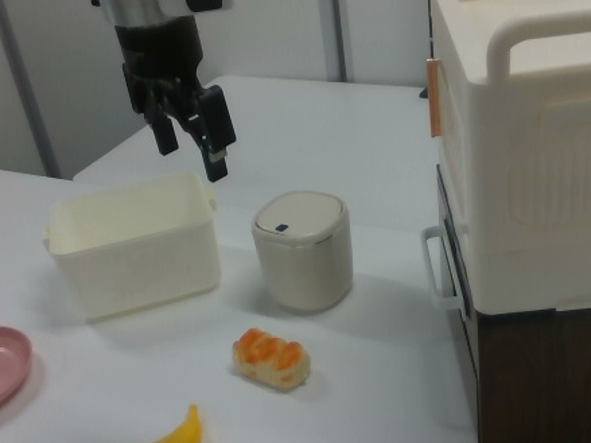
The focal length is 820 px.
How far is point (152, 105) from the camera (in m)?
0.829
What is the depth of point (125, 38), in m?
0.752
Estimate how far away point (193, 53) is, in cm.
77.2
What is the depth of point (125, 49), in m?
0.762
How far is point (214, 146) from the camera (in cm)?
78.3
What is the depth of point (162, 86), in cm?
80.5
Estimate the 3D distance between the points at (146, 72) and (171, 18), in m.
0.055
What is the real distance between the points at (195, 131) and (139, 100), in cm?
10.5
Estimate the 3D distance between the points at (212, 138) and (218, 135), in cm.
2.0
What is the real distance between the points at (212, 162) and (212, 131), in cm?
4.7
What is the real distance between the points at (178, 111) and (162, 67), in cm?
4.8
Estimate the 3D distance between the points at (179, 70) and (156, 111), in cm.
9.0
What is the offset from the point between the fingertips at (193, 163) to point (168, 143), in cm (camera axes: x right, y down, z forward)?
-3.0, -2.5, 2.2
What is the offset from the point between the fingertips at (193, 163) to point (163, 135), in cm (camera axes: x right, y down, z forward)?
-3.4, -3.2, 1.3
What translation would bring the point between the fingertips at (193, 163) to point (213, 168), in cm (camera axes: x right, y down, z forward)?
2.7, 1.1, -4.5
